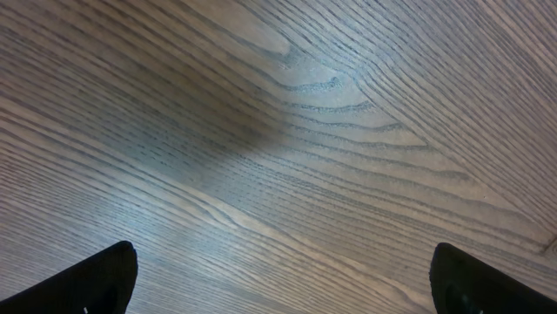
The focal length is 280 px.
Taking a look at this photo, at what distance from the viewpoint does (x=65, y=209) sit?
0.672ft

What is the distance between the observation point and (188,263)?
23.7cm

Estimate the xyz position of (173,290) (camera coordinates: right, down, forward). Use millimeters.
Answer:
(-93, 115, 245)

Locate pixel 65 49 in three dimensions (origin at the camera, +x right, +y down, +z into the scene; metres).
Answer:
(-0.128, -0.065, 0.168)

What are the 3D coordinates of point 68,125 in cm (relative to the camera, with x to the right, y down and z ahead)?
(-13.9, -2.1, 18.4)

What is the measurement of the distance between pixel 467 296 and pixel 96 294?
0.100 meters

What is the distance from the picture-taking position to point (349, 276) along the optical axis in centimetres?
26.8

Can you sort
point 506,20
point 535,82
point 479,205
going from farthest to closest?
point 479,205, point 535,82, point 506,20

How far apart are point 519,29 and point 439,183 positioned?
126 millimetres

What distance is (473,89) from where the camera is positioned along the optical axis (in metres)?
0.212

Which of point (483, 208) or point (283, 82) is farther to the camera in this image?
point (483, 208)

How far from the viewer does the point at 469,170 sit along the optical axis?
0.240 m

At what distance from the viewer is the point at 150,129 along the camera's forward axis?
192 millimetres

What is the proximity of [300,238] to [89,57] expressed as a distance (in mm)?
201

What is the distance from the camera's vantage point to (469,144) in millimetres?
230

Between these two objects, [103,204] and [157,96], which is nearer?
[157,96]

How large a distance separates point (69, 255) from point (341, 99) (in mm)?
241

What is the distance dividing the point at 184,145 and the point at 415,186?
7.46 inches

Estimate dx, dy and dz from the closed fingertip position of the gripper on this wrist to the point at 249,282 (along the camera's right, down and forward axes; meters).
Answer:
(-0.027, 0.078, 0.158)

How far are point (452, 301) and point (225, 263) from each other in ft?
0.634

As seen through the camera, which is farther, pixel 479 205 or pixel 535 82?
pixel 479 205

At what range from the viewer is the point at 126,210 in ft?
0.694

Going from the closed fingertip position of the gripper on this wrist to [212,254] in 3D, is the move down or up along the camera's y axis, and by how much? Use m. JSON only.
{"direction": "down", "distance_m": 0.047}

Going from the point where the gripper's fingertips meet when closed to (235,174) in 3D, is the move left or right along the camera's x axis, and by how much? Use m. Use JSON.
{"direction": "left", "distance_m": 0.032}

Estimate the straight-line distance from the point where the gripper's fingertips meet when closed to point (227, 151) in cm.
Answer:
12.2

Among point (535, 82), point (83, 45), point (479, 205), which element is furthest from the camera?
point (479, 205)

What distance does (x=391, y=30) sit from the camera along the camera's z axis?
189mm
